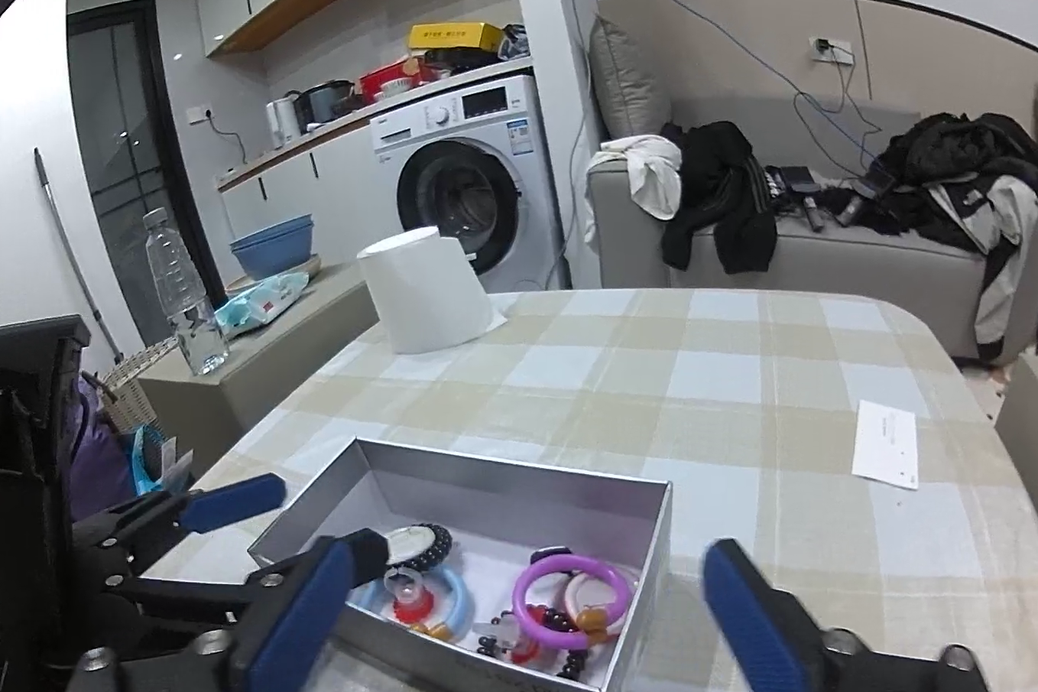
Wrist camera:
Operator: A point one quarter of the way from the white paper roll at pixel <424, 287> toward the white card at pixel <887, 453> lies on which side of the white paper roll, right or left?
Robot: Right
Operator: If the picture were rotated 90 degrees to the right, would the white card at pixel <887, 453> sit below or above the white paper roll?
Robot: Below
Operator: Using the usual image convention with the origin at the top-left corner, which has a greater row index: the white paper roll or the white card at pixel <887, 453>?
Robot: The white card
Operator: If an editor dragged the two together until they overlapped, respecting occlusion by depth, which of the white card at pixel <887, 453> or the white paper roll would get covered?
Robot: The white paper roll
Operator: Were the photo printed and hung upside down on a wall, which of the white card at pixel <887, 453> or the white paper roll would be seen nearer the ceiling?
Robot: The white card
